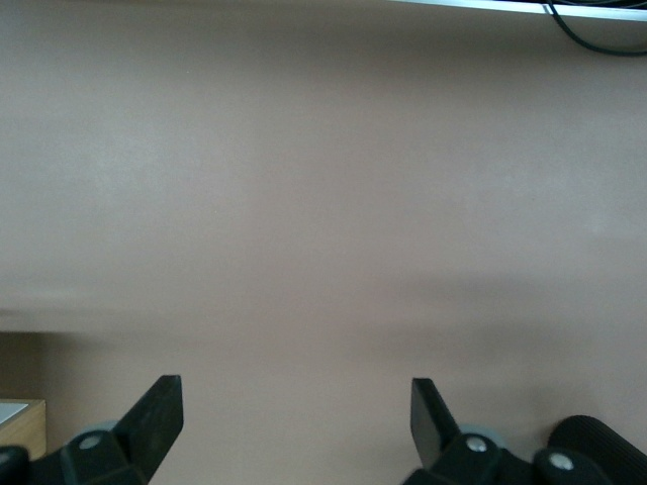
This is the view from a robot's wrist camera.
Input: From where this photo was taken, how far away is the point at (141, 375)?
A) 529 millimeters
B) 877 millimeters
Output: A)
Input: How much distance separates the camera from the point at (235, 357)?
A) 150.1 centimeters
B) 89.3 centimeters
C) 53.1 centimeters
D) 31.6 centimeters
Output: C)
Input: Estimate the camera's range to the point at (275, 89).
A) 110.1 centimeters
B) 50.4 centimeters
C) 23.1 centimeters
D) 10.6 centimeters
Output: B)
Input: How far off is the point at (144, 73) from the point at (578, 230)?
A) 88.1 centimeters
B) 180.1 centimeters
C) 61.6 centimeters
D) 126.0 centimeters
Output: C)
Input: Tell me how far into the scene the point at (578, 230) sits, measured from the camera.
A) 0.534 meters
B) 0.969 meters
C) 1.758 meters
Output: A)
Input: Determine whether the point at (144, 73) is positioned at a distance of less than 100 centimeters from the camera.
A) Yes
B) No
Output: A)
